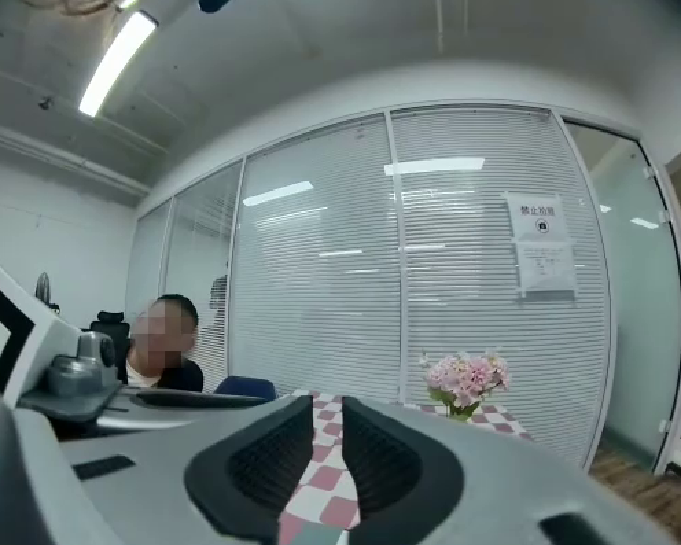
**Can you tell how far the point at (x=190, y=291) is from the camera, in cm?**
144.7 cm.

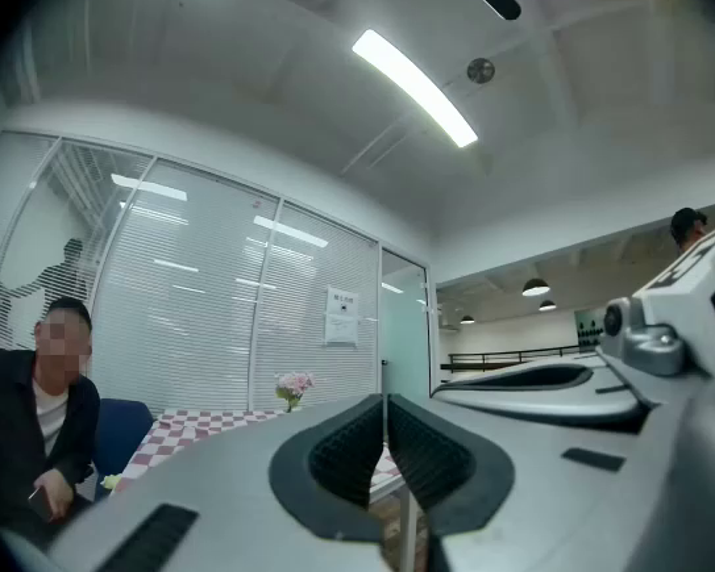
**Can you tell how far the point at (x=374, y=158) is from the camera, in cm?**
229.8 cm.

